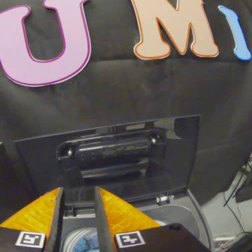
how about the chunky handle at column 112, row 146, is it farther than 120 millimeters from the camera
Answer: Yes.
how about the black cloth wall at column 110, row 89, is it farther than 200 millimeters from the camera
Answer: Yes.
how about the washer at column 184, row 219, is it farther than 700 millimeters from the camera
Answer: No.
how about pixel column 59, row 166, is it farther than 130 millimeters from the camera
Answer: Yes.
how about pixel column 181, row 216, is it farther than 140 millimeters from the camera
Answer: Yes.
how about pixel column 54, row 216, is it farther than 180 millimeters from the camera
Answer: No.
